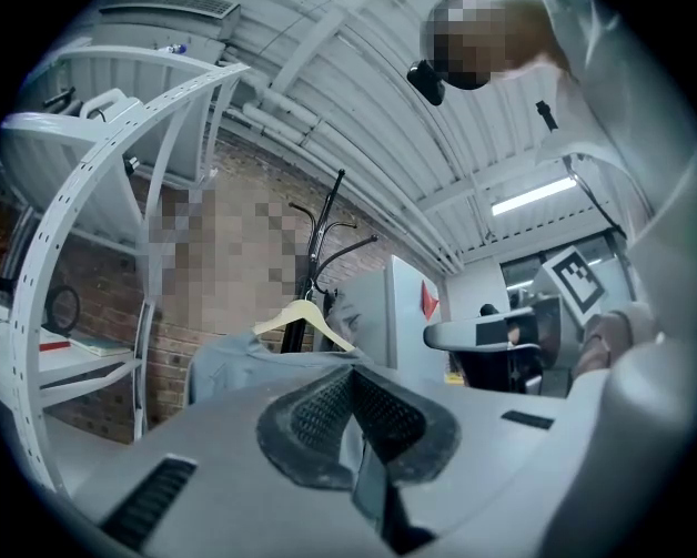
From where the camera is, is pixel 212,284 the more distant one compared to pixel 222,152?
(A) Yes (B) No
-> (B)
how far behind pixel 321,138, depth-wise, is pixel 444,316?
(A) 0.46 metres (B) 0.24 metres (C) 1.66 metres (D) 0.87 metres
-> (C)
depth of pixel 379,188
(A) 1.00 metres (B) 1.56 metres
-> (B)
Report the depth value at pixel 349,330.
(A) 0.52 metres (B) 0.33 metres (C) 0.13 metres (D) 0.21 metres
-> (A)
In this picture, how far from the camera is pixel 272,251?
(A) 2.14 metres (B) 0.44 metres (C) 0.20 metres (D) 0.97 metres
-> (D)
